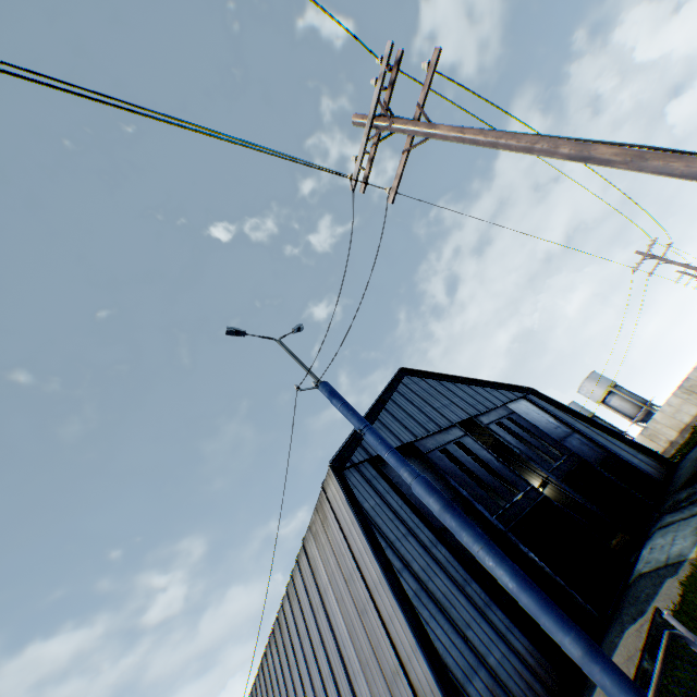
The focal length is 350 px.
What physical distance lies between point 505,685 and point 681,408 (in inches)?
1763

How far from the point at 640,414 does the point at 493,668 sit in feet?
168

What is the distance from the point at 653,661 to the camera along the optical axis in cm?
913

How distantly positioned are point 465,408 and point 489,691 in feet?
54.3

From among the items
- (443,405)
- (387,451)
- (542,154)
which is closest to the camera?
(542,154)

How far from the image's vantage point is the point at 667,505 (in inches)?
765

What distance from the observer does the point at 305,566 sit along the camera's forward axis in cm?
1838

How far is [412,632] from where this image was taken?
10977 mm

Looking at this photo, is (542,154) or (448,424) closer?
(542,154)

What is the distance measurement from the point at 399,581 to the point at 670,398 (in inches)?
1801

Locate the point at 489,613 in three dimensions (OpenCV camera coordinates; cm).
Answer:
(509, 957, 1258)

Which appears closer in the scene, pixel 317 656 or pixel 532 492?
pixel 317 656

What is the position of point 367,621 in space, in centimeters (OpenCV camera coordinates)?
(72, 1037, 1325)

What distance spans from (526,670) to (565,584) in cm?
462

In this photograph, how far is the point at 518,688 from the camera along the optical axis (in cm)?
1077

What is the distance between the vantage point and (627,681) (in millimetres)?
3578

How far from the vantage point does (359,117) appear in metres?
6.61

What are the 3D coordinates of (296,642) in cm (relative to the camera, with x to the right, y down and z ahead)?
(-283, 1604, 1905)

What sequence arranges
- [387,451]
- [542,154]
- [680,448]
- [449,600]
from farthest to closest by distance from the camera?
[680,448]
[449,600]
[387,451]
[542,154]

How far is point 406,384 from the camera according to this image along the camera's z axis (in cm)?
2606

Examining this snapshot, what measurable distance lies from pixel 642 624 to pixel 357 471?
1083 centimetres

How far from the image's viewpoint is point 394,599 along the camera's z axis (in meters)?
11.7

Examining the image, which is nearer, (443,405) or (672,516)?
(672,516)
